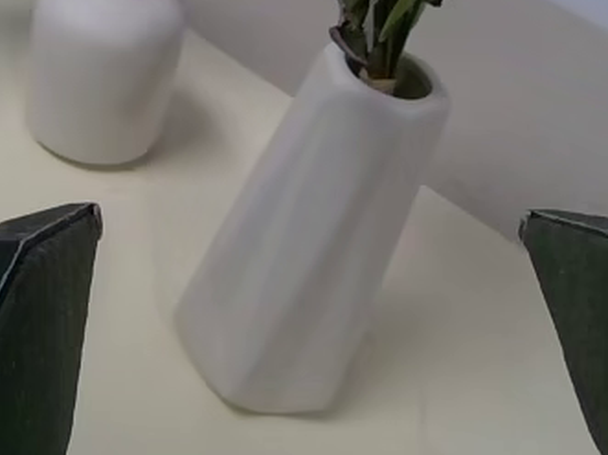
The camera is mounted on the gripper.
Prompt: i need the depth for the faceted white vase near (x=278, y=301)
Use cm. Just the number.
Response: 27

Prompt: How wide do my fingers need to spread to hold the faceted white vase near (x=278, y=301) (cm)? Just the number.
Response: 6

